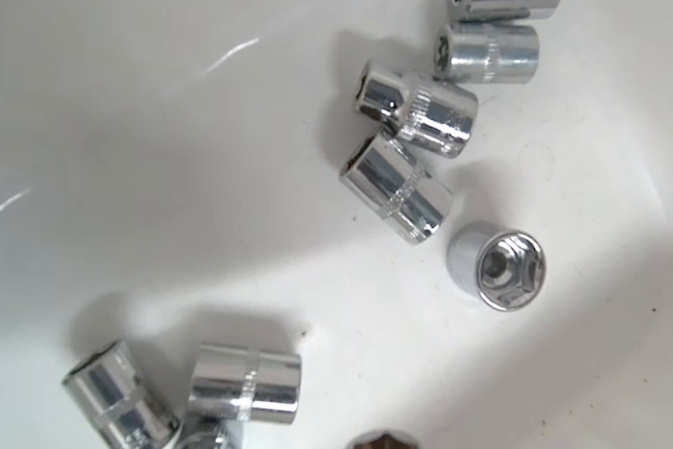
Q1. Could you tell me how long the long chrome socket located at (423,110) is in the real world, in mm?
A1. 29 mm, roughly.

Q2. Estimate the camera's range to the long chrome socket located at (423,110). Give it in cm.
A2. The camera is 13.0 cm from the long chrome socket located at (423,110).

